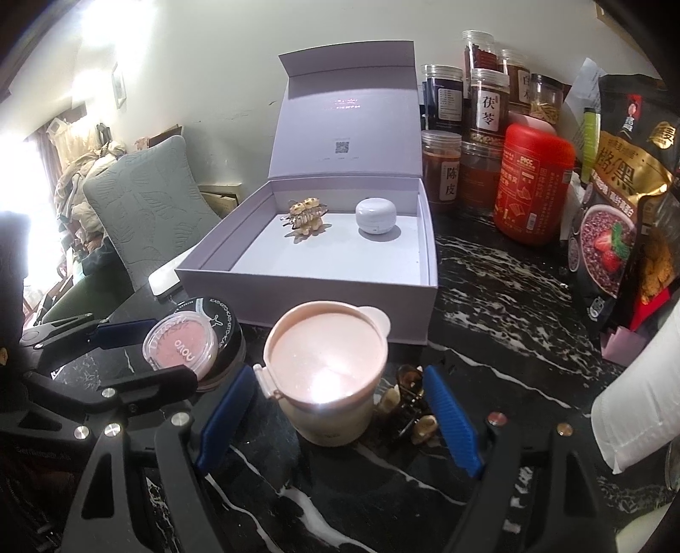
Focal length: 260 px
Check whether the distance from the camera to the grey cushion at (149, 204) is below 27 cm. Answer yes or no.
no

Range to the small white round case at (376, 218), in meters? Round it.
0.29 m

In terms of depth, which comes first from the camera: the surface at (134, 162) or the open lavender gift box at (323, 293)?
the open lavender gift box at (323, 293)

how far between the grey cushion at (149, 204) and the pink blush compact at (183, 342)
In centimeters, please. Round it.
84 cm

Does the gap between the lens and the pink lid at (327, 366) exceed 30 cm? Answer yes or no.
no

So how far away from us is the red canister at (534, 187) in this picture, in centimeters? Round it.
23 cm

